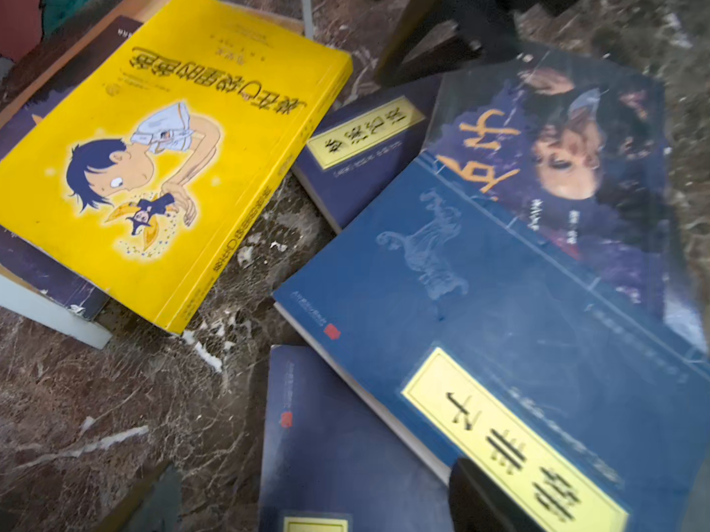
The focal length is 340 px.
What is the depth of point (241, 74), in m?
0.231
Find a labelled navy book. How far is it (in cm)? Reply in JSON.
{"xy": [513, 364], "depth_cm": 16.2}
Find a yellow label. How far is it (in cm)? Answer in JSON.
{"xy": [546, 485], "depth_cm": 13.9}
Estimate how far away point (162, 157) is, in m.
0.209
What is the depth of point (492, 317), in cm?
17.1
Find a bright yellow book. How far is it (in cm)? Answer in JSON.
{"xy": [137, 185], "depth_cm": 20.2}
